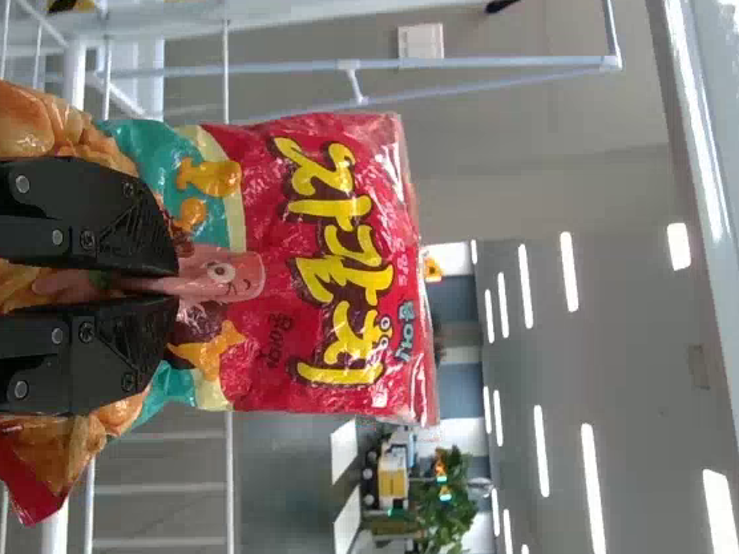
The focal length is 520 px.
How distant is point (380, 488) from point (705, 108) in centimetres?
807.7

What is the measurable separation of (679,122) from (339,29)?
4.378 feet

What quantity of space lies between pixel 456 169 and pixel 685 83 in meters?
1.091

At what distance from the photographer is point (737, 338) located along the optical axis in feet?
0.827

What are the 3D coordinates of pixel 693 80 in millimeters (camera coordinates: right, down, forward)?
(168, -103, 276)

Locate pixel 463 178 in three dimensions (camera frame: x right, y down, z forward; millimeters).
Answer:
(247, -260, 1394)

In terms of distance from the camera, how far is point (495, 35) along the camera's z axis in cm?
137.7

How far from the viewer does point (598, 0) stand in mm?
1351

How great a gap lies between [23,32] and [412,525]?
26.537 feet

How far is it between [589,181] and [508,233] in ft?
1.674

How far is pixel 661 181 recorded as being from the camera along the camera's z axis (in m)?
1.518

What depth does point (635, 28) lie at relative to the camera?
4.365ft

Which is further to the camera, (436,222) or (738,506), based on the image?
(436,222)

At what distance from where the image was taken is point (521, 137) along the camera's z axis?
4.355ft

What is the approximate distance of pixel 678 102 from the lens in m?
0.275

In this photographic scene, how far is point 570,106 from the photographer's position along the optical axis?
132.1 cm

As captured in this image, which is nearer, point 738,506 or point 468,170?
point 738,506

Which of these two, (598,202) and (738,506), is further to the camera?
(598,202)

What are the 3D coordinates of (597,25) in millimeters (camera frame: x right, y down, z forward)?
(578, -639, 1342)

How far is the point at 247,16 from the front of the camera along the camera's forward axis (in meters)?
0.309

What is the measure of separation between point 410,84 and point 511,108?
268 millimetres
